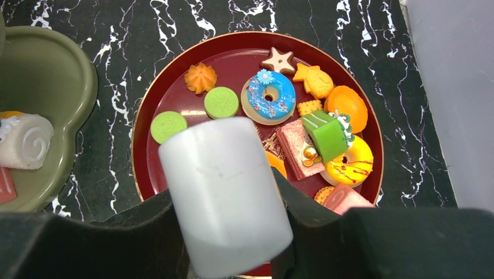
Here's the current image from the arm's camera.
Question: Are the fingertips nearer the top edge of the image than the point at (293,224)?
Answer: yes

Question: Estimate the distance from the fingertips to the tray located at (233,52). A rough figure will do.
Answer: 25 cm

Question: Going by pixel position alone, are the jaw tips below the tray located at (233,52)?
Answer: yes

